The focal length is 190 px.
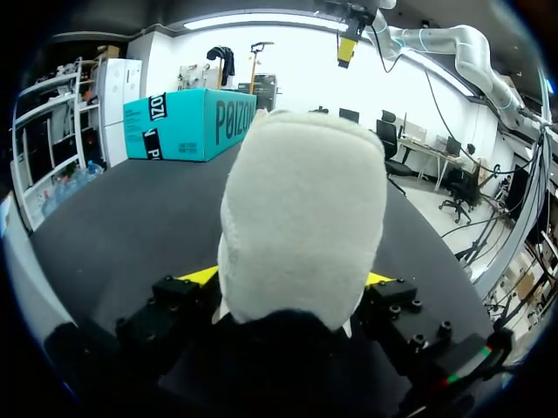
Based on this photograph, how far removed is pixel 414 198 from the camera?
2212mm

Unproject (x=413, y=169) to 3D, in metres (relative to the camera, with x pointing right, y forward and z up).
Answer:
(2.739, 3.091, 0.745)

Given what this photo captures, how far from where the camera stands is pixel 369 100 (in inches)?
100.77

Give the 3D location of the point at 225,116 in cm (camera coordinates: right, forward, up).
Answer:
(-14.2, 40.0, 21.9)

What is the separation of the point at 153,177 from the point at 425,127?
4156mm

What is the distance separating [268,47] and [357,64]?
1532 mm

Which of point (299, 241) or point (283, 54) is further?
point (283, 54)

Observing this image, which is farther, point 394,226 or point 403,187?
point 403,187

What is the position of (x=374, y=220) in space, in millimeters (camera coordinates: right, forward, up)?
(31, 56, -5)

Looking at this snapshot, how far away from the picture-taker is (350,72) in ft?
7.721

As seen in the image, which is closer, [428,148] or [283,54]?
[283,54]

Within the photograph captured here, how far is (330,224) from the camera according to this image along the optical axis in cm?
5.4

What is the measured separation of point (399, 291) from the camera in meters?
0.062

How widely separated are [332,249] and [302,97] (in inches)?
124.84

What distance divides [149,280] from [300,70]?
326.1 cm

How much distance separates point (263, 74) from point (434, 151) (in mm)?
3238

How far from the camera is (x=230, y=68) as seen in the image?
1.982m

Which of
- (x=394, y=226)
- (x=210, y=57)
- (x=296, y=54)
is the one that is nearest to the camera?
(x=394, y=226)

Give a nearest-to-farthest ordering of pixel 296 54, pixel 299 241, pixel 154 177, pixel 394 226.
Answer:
pixel 299 241, pixel 394 226, pixel 154 177, pixel 296 54

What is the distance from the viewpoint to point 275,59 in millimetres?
2335

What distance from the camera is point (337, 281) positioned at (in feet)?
0.179

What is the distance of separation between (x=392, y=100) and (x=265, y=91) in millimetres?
2259

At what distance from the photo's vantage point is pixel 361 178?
5.4cm
